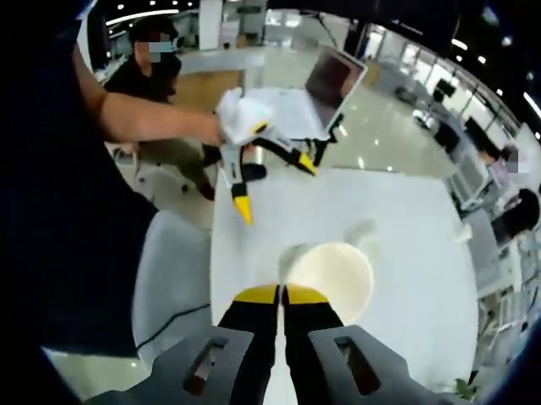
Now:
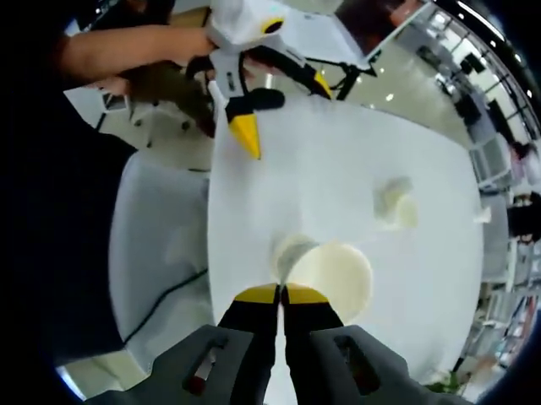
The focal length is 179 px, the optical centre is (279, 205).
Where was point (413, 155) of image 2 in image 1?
[382, 202]
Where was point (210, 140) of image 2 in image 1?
[209, 202]
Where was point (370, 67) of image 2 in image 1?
[331, 135]
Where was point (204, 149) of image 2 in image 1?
[203, 209]
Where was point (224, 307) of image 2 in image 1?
hidden
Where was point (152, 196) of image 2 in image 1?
[171, 243]
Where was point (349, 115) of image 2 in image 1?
[325, 178]
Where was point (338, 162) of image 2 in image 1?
[312, 219]
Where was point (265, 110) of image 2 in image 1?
[253, 181]
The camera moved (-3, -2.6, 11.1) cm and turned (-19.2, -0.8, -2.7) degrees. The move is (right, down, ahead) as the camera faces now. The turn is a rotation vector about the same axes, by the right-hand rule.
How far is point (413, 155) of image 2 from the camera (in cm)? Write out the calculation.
In image 1: (382, 202)
Lens distortion: too large to triangulate
Depth ≈ 42.3 cm
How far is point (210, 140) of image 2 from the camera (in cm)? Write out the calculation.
In image 1: (209, 202)
Lens distortion: too large to triangulate
Depth ≈ 116.5 cm
